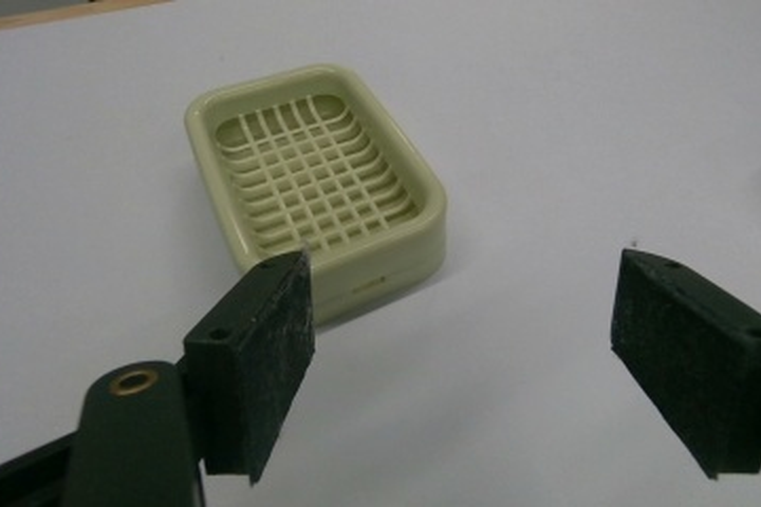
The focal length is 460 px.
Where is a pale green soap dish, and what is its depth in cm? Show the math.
Position in the image: (318, 184)
Endpoints: (223, 227), (418, 151)
Apparent size = sqrt((418 - 223)**2 + (227 - 151)**2) = 209 px
Physical size ~ 8.4 cm
Depth = focal length * physical size / apparent size = 460 * 8.4 / 209 = 18.5 cm
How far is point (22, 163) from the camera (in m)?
0.230
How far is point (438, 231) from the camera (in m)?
0.178
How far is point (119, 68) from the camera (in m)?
0.281
